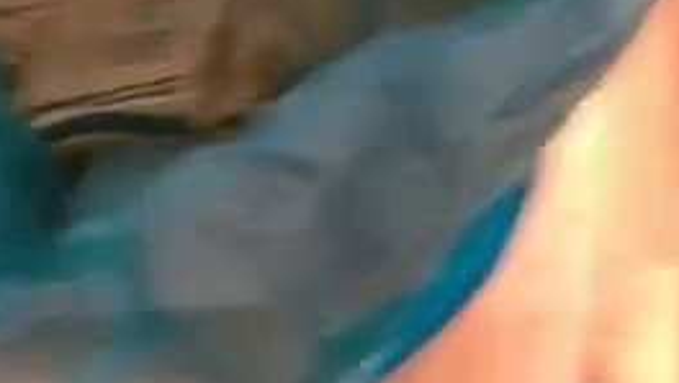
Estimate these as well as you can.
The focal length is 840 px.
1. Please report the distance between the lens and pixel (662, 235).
I'd estimate 0.403 metres.
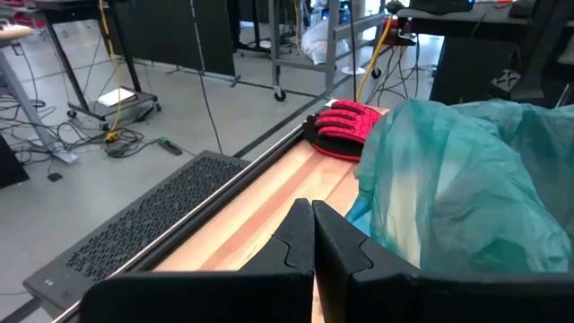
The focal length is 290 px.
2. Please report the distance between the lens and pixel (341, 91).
I'd estimate 2.948 metres.
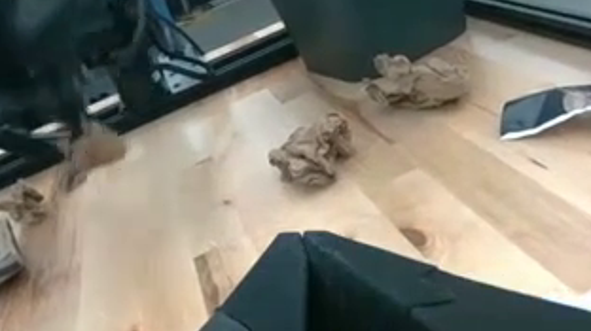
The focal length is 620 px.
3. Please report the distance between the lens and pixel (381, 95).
I'd estimate 0.558 metres.
